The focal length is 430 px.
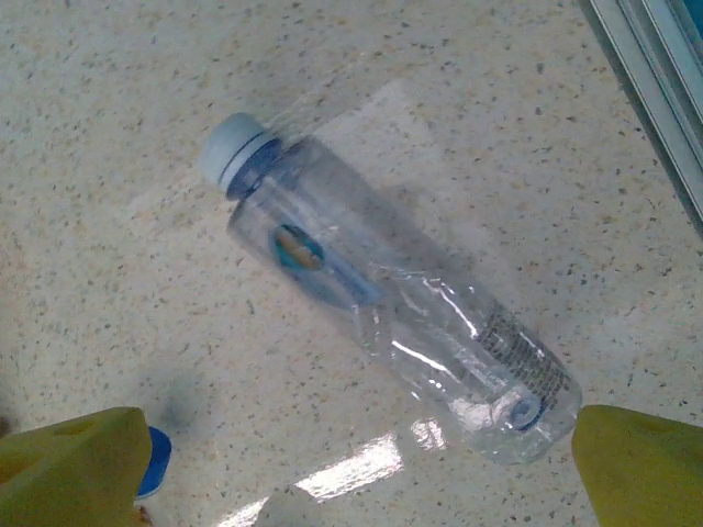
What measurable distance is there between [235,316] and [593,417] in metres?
0.173

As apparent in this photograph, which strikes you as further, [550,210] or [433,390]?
[550,210]

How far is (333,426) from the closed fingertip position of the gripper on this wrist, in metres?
0.141

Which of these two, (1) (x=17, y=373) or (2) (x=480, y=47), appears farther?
(1) (x=17, y=373)

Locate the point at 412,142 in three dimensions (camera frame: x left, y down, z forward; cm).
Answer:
(-2.8, -5.9, 20.0)

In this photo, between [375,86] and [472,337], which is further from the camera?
[375,86]

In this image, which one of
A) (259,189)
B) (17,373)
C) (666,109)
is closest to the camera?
(259,189)

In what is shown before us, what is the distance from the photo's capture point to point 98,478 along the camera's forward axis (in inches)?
3.01

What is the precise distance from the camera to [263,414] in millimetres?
227

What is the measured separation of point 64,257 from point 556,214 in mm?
248

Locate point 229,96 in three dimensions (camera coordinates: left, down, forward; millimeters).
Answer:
(59, -82, 204)

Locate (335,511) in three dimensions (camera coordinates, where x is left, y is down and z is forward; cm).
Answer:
(1.0, 13.2, 23.2)

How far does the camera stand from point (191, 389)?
229 mm

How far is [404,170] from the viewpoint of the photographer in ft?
0.665

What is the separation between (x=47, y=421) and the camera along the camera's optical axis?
0.783 ft

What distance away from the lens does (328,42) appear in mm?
196

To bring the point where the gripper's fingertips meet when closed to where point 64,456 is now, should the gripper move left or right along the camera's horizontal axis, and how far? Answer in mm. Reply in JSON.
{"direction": "left", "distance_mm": 48}

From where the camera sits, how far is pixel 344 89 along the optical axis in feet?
0.653

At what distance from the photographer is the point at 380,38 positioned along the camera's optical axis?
194 millimetres

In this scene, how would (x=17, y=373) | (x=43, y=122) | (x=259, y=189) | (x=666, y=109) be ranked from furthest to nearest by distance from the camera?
(x=17, y=373)
(x=43, y=122)
(x=666, y=109)
(x=259, y=189)

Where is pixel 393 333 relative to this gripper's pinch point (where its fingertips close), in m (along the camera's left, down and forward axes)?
(-0.014, -0.009, 0.074)

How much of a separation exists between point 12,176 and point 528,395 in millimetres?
266

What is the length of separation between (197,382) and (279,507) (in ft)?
0.272

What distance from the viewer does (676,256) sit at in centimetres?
19.8

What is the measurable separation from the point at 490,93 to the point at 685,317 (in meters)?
0.141

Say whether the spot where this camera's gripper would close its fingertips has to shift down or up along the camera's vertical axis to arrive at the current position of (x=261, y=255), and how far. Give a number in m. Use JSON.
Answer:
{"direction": "up", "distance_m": 0.040}

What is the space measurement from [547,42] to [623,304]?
126 mm
